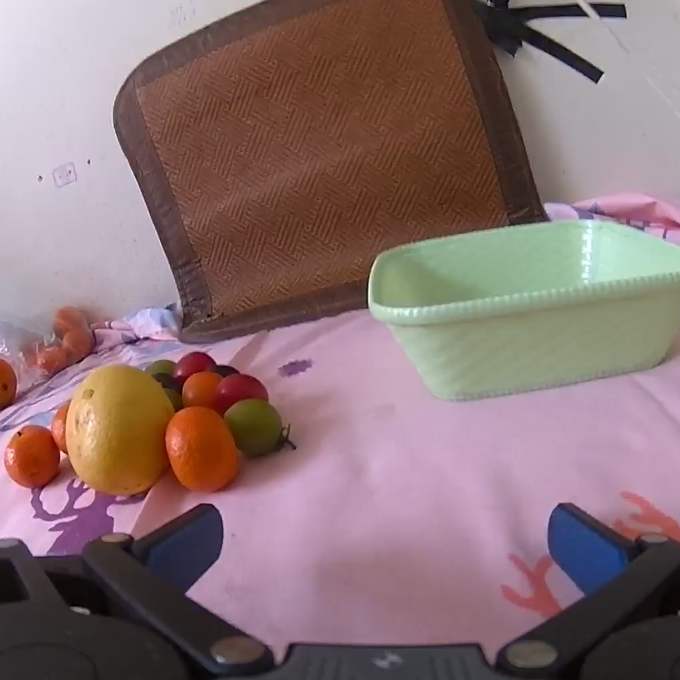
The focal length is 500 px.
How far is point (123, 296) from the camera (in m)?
0.529
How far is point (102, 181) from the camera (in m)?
0.462
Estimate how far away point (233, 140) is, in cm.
43.8
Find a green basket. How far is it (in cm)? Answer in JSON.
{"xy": [537, 306], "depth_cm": 19.7}
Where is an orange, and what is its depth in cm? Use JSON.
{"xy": [201, 447], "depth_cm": 20.3}
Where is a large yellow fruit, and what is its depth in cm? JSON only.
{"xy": [119, 415], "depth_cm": 19.9}
